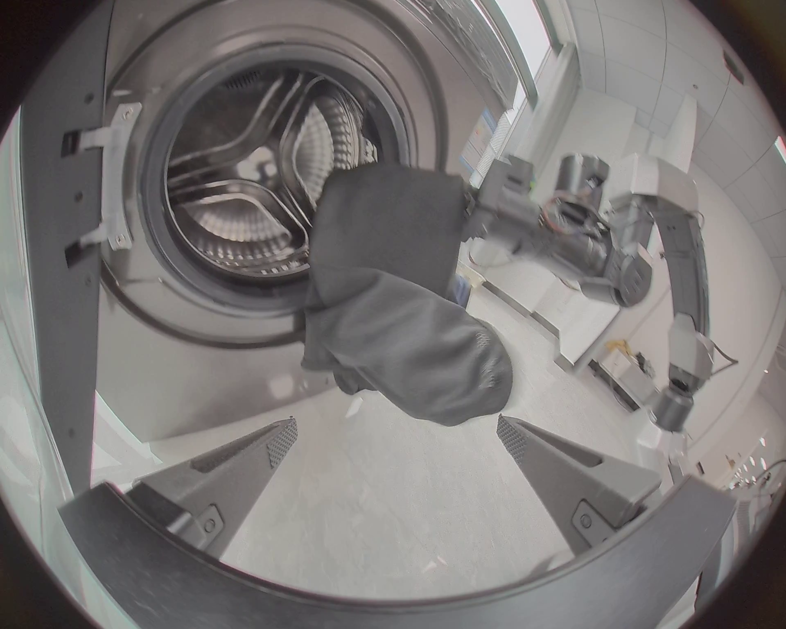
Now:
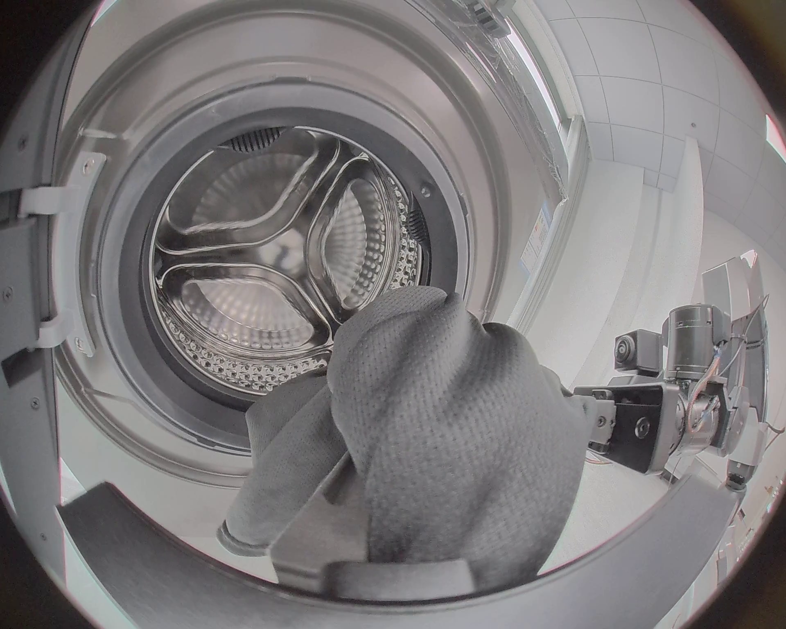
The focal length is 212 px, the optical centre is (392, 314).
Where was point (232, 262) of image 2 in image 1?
[214, 182]
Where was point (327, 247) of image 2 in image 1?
[298, 161]
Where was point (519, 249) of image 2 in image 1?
[459, 148]
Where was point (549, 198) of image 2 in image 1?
[490, 107]
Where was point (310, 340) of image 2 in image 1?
[289, 245]
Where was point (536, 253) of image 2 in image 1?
[480, 155]
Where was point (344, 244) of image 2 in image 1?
[313, 158]
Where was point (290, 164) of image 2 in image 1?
[257, 89]
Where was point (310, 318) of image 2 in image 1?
[287, 226]
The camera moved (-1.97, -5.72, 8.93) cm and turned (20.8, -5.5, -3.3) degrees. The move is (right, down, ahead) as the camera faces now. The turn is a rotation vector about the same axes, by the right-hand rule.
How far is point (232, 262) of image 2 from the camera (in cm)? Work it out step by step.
Same point in image 1: (214, 182)
Lens distortion: too large to triangulate
Depth ≈ 32.2 cm
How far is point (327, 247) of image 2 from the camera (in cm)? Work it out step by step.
Same point in image 1: (298, 161)
Lens distortion: too large to triangulate
Depth ≈ 41.0 cm
